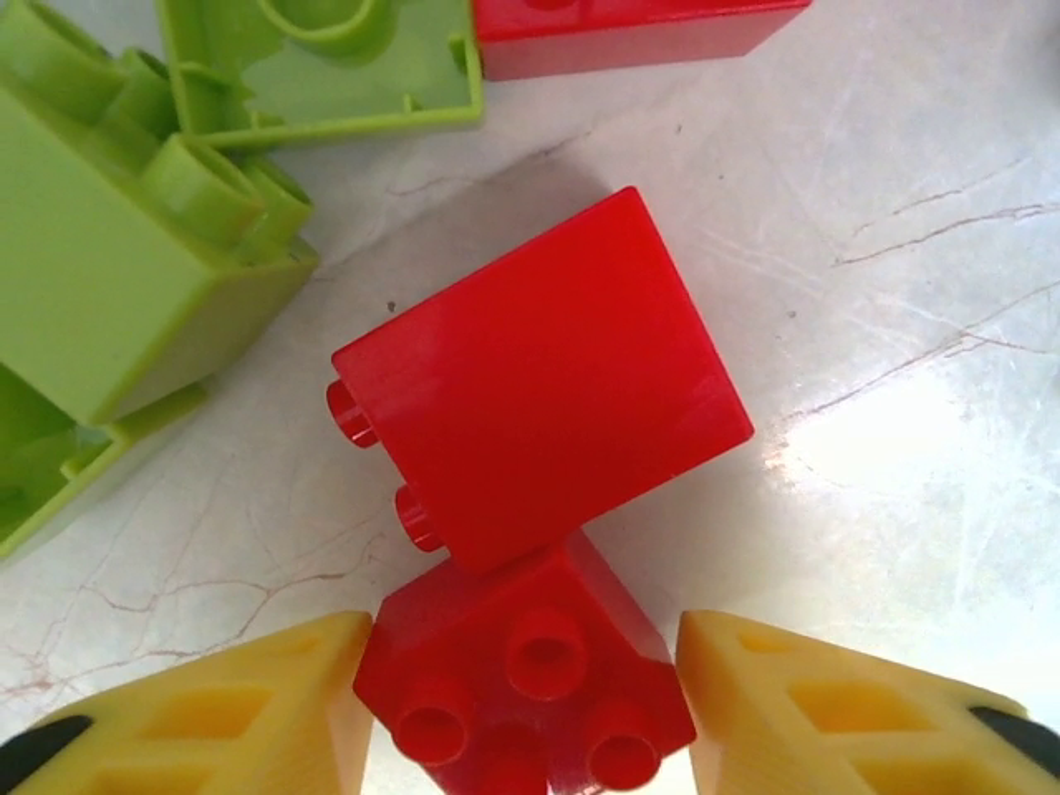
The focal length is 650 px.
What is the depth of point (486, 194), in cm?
8.2
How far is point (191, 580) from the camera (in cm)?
9.6
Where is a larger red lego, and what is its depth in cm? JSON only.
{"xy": [527, 37], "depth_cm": 6.4}
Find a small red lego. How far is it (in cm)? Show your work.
Pixel: (557, 385)
Opposite edges: (398, 466), (695, 309)
Span in pixels = sqrt((695 - 398)^2 + (466 - 309)^2) = 336 px
Real span ≈ 3.7 cm
Distance from the camera = focal length * real span / span in pixels = 650 * 3.7 / 336 = 7.2 cm
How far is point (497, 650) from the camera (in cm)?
7.5
